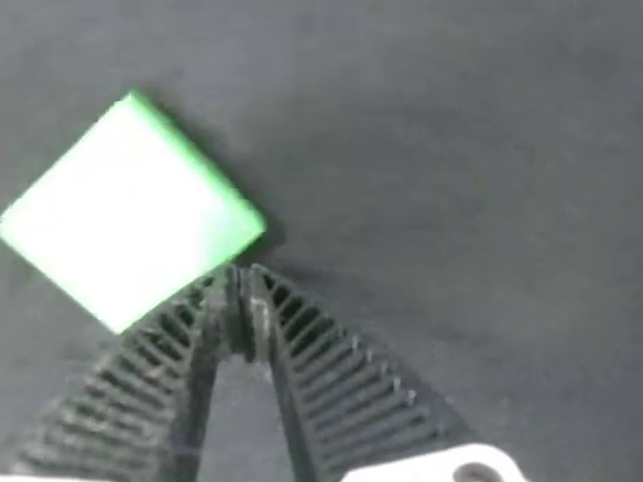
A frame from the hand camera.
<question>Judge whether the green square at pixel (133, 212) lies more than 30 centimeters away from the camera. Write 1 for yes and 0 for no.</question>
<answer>0</answer>
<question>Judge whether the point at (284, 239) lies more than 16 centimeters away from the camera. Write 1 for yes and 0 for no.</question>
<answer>0</answer>
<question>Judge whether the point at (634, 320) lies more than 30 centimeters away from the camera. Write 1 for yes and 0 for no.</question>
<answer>0</answer>
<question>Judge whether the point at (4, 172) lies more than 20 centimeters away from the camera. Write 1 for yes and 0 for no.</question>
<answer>0</answer>
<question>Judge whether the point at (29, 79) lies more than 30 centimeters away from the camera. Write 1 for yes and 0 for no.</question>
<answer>0</answer>
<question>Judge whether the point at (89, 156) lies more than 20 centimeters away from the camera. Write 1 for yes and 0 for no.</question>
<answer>0</answer>
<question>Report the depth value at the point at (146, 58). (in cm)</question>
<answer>11.5 centimeters</answer>
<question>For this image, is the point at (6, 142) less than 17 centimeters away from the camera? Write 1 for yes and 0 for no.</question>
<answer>1</answer>
